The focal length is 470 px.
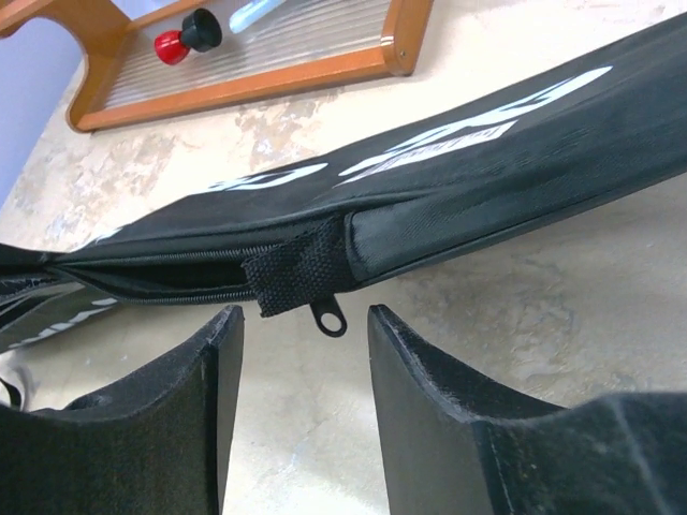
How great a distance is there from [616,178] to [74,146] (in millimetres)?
706

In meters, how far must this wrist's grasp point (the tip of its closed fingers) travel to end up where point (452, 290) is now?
0.153

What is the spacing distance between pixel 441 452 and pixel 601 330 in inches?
7.91

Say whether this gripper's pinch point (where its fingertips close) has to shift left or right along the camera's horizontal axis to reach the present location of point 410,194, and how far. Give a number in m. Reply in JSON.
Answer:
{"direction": "right", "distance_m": 0.029}

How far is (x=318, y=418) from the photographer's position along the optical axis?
288mm

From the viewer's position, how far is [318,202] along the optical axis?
0.143m

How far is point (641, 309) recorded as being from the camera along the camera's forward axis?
0.231m

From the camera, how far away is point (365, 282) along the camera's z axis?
128mm

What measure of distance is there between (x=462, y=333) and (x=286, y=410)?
0.406ft

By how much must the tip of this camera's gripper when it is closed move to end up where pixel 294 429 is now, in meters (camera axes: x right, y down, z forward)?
(-0.019, 0.092, 0.144)

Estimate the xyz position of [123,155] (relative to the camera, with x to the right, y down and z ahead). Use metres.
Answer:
(-0.269, -0.126, 0.553)

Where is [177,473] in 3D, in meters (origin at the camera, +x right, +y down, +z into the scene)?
(-0.027, 0.035, 0.073)

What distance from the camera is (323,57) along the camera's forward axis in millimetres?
419

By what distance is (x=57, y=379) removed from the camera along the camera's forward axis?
0.439 metres

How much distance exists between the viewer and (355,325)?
0.302 metres

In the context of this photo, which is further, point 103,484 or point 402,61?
point 402,61

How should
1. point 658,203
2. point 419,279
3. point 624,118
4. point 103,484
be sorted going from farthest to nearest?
1. point 419,279
2. point 658,203
3. point 624,118
4. point 103,484

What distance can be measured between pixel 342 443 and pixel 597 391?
138mm

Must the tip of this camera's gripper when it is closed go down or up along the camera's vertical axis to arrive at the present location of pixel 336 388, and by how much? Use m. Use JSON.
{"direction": "down", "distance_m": 0.065}

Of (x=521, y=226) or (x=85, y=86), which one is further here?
(x=85, y=86)

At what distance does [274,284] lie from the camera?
126mm

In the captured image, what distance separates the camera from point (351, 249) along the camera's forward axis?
12.6 centimetres

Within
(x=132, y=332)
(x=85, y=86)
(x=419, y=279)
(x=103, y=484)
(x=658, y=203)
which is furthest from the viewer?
(x=85, y=86)

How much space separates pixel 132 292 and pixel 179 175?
30.3 cm

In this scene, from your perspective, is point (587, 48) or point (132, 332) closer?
point (587, 48)

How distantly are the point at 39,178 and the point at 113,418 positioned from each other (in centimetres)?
75.4

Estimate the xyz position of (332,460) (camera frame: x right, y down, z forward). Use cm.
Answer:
(-0.7, 12.0, 27.2)
